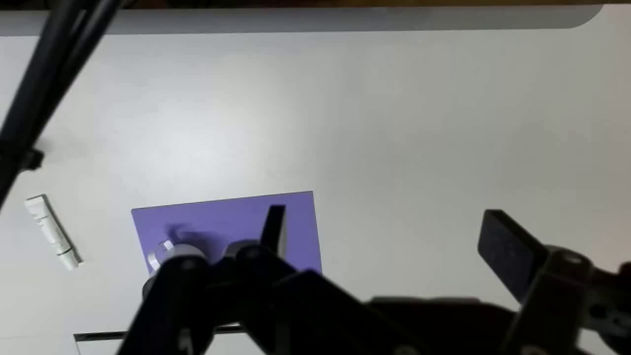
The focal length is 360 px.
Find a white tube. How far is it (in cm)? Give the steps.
Location: (52, 231)
Edge pixels: (33, 197), (71, 269)
Size in pixels = √((71 − 33)² + (269 − 197)²) = 81 px
Real size ≈ 14.5 cm
Distance from the camera = focal length × real size / size in pixels = 360 × 14.5 / 81 = 64.4 cm
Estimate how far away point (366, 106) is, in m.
0.604
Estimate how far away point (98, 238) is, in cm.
65.2
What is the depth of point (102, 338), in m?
0.733
